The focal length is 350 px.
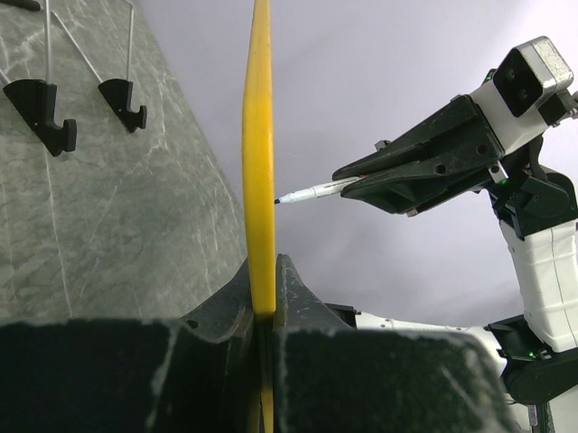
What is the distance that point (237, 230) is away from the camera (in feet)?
2.188

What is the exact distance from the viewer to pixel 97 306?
31.1cm

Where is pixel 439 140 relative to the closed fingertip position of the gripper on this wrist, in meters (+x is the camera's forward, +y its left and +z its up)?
(0.139, -0.130, 0.082)

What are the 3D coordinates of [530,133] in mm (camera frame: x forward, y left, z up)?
(273, -190, 66)

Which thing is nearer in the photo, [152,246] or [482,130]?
[482,130]

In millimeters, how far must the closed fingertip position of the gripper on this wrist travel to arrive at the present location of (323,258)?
640

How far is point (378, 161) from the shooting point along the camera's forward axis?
283mm

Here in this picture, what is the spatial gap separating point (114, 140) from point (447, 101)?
0.591 meters

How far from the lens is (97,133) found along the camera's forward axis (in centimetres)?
41.6

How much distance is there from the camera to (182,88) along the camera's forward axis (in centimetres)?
73.8

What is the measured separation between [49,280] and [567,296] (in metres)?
0.535

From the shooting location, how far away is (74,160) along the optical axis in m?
0.364

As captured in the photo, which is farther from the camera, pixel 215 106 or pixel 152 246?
pixel 215 106

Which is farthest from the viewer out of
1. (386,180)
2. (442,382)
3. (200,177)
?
(200,177)

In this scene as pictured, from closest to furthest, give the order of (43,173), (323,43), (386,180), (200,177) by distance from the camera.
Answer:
(386,180) < (43,173) < (200,177) < (323,43)

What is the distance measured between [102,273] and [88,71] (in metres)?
0.287

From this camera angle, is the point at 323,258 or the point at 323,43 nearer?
the point at 323,43

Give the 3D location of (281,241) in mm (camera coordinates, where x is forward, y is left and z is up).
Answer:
(789, 14, -50)

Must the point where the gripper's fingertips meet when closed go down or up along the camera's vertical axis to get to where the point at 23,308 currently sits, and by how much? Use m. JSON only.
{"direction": "down", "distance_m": 0.048}

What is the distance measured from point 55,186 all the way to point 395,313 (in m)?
0.683

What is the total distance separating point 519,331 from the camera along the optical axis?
473 millimetres

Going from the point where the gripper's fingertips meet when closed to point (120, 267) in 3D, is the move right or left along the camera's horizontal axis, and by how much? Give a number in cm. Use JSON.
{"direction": "left", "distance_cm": 16.4}

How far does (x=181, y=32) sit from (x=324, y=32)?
12.02 inches

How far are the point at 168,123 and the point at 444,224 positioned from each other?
0.567 meters

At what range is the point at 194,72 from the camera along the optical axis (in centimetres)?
75.4

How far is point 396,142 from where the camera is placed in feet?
0.940

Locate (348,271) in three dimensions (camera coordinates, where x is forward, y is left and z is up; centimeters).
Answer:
(77.7, -13.2, -11.7)
